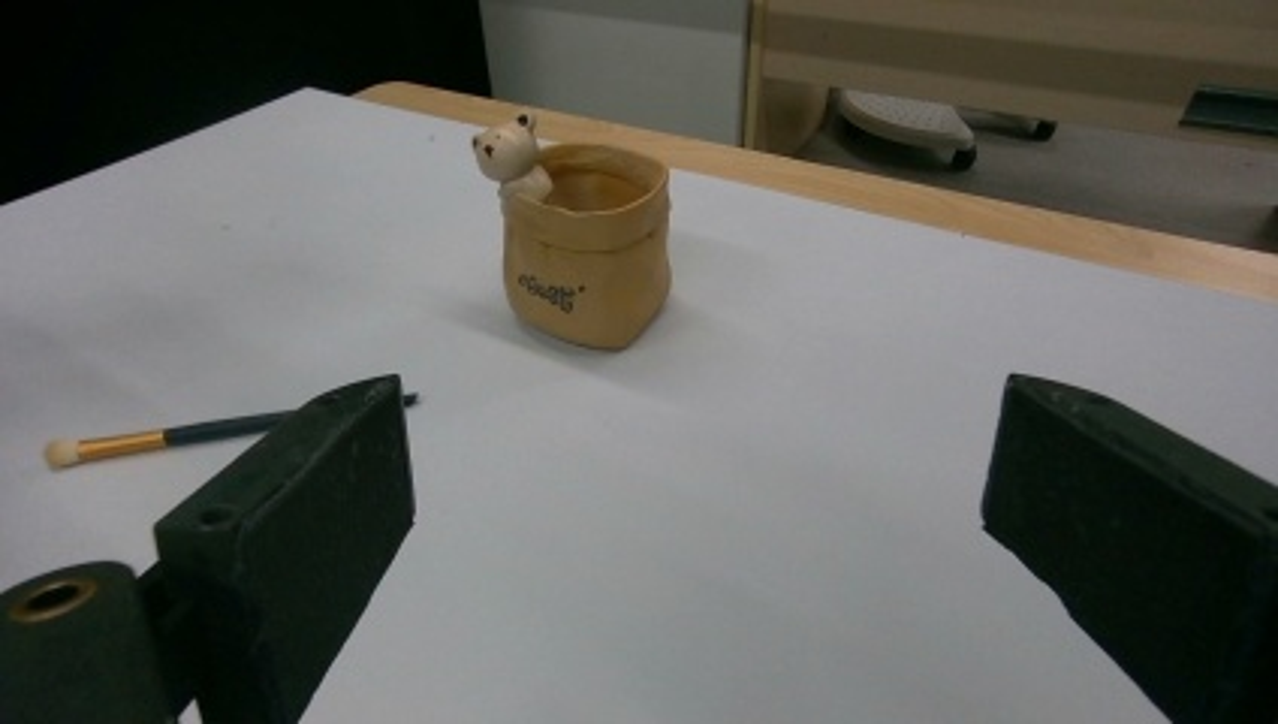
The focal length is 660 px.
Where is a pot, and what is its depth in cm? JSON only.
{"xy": [589, 251], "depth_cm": 28.3}
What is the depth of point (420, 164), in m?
0.496
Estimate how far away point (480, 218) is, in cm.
42.9
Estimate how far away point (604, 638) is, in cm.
21.3
